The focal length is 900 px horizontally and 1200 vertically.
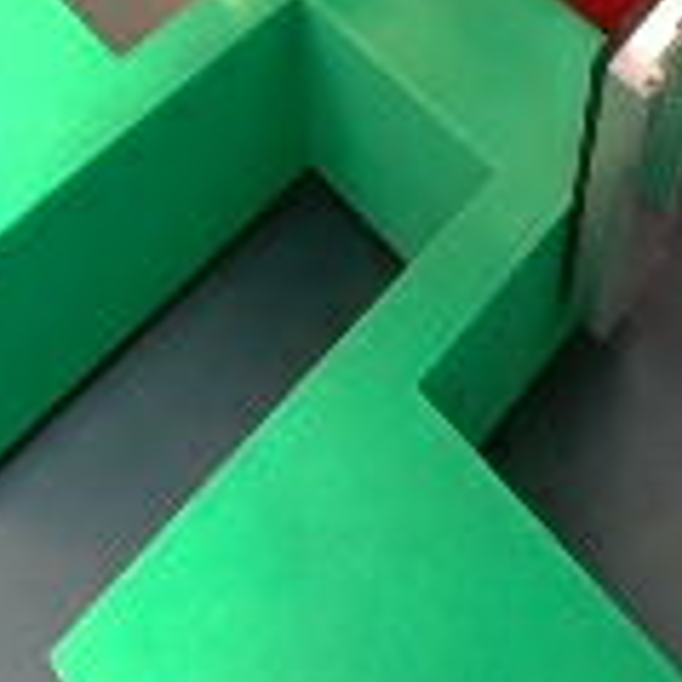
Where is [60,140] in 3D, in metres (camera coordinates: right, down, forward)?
(-0.043, -0.023, 0.139)

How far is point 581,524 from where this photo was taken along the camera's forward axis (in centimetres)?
13.2

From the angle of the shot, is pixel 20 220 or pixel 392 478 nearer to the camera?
pixel 392 478

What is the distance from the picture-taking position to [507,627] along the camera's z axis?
0.10 meters

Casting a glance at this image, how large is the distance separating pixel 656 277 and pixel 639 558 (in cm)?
4.0

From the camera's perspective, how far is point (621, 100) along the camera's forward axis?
0.11m

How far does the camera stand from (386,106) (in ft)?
0.49

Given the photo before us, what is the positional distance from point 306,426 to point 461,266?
2.9 centimetres

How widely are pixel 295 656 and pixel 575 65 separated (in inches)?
3.34

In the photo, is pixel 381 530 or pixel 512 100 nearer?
pixel 381 530

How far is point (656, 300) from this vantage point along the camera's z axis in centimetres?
14.9

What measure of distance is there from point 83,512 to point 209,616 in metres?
0.04

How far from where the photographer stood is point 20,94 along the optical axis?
0.14 m

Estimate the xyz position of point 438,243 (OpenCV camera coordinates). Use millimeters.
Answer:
(14, -11, 127)

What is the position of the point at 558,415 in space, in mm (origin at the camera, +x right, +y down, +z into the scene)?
(35, 9, 140)

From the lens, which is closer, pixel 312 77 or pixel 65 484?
pixel 65 484

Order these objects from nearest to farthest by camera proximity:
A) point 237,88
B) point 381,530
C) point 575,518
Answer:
point 381,530
point 575,518
point 237,88

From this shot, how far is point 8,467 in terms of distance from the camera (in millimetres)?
141

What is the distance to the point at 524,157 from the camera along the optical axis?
134 mm

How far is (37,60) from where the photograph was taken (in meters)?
0.15

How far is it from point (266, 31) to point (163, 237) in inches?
1.26

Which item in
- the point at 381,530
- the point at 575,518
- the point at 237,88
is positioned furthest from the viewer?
the point at 237,88
